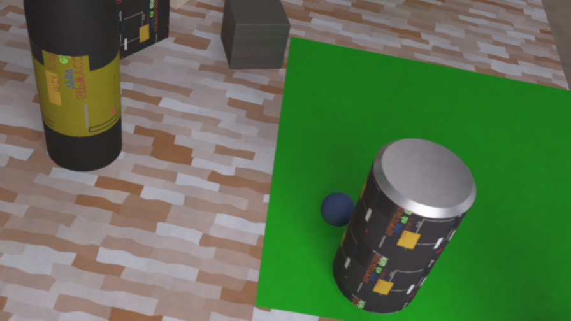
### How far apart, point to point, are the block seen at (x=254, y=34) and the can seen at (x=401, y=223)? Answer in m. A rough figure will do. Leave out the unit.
0.29

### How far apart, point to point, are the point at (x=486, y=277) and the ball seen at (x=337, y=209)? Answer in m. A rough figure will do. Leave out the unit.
0.13

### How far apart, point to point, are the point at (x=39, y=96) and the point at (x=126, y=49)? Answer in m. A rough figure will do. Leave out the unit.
0.16

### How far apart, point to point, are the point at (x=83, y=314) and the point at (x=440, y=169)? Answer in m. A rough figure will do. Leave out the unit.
0.25

